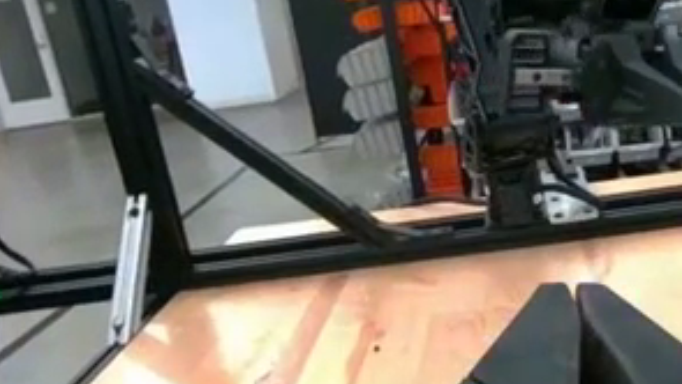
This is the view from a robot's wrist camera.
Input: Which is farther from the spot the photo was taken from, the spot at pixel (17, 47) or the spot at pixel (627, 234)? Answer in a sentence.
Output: Between the spot at pixel (17, 47) and the spot at pixel (627, 234), the one lying at greater depth is the spot at pixel (17, 47).
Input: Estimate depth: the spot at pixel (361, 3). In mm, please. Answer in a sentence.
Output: The depth of the spot at pixel (361, 3) is 2744 millimetres.
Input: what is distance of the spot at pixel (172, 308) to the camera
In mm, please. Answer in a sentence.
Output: Judging by eye, the spot at pixel (172, 308) is 775 millimetres from the camera.
